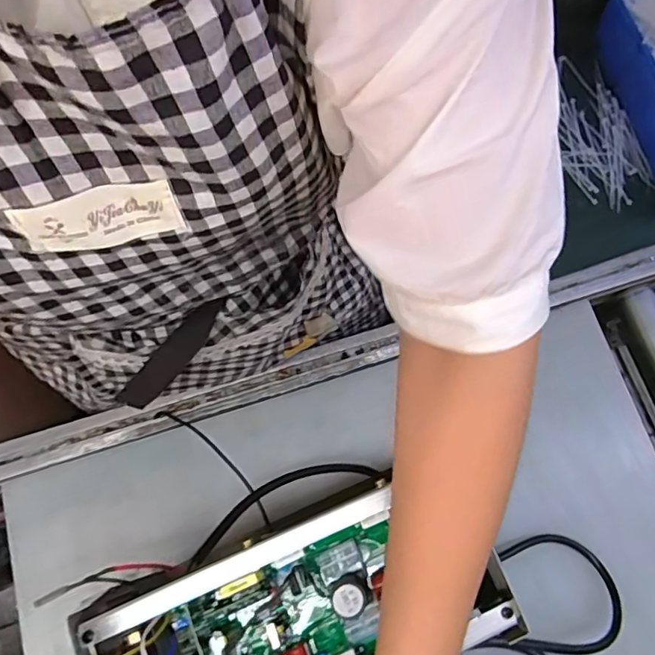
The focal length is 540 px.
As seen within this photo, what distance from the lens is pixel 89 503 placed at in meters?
0.609

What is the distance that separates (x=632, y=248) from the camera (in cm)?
63.6

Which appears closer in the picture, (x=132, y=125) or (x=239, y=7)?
(x=239, y=7)

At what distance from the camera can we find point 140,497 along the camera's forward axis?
620 mm

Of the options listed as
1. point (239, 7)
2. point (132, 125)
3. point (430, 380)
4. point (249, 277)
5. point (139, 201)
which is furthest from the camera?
point (249, 277)

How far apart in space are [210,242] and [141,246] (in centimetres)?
3.3

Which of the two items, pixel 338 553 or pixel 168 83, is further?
pixel 338 553

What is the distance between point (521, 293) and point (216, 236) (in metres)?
0.154

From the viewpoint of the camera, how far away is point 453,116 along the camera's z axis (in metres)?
0.198

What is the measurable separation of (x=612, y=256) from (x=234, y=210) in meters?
0.556

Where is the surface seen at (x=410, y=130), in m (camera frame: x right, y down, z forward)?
(0.033, -0.075, 0.210)

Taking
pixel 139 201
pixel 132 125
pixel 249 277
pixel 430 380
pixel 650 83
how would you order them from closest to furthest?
pixel 132 125 → pixel 139 201 → pixel 430 380 → pixel 249 277 → pixel 650 83

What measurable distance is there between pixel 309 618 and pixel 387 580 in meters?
0.126

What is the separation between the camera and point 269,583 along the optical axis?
39.5cm

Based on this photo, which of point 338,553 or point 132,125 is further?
point 338,553

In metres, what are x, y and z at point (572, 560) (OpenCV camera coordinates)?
(0.259, 0.245, 0.537)

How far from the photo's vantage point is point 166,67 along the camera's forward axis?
0.612 feet

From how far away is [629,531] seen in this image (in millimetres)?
537

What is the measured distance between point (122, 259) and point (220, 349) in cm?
18.8

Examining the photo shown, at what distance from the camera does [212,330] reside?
447 mm

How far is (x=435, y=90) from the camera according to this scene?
0.642ft

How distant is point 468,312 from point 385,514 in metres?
0.208

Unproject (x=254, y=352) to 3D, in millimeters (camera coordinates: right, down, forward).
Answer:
(-62, 23, 487)
